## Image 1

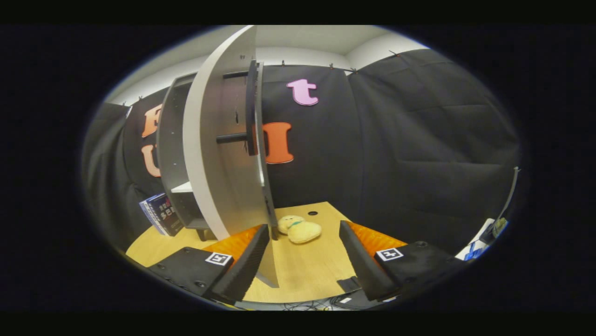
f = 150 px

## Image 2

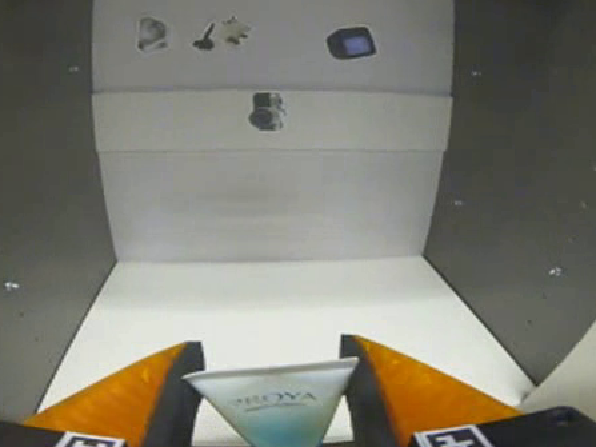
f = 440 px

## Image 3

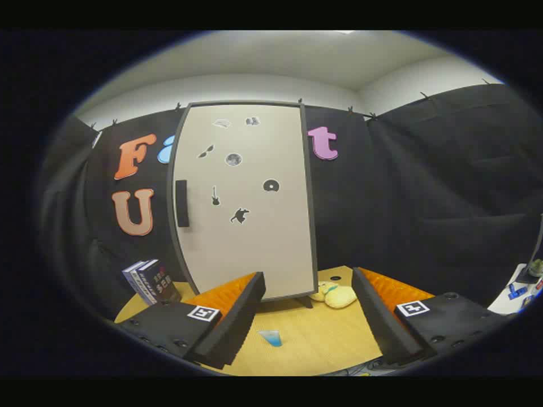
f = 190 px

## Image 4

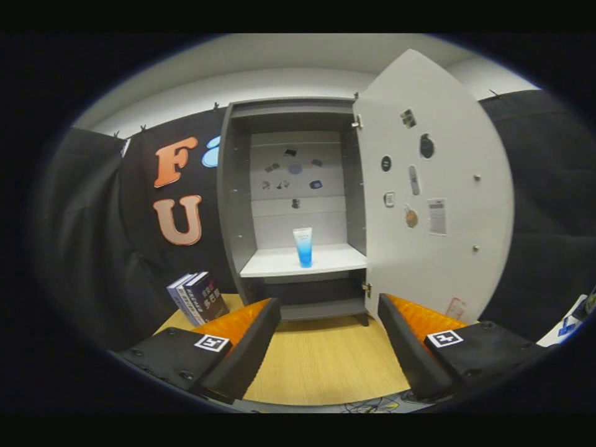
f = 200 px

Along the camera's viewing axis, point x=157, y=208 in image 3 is ninety-eight centimetres out.
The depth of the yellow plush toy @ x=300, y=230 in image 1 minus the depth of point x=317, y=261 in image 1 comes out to fourteen centimetres.
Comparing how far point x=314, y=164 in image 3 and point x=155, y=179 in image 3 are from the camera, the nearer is point x=155, y=179 in image 3.
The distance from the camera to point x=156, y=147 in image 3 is ninety-eight centimetres.
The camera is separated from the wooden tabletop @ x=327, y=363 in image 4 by forty-five centimetres.
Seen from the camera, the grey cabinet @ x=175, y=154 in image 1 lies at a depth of forty-seven centimetres.
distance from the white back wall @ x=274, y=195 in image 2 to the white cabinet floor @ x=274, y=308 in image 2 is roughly fourteen centimetres
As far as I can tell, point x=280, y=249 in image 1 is fifty-three centimetres from the camera.
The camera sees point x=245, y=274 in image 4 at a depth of fifty-two centimetres.
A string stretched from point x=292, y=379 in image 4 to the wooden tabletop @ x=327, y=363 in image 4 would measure twelve centimetres.
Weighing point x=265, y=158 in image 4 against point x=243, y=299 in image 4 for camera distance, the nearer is point x=243, y=299 in image 4.
